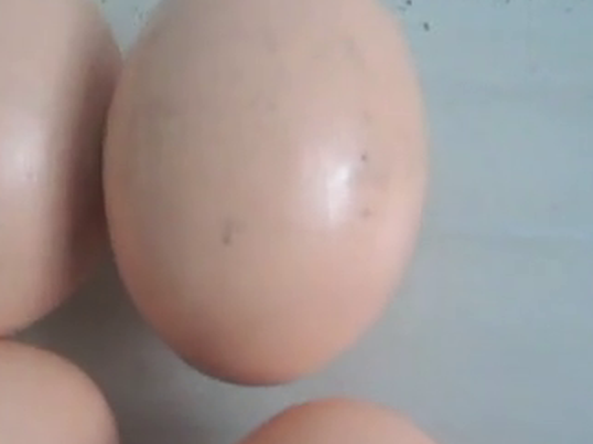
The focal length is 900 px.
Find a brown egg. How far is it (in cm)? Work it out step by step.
Pixel: (264, 147)
Opposite edges: (105, 162), (425, 162)
Size in pixels = 425 - 105 = 320 px
Physical size ≈ 4.0 cm
Depth = focal length * physical size / size in pixels = 900 * 4.0 / 320 = 11.2 cm
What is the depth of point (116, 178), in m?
0.112
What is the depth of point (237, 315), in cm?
10.8
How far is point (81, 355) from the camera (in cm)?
14.8
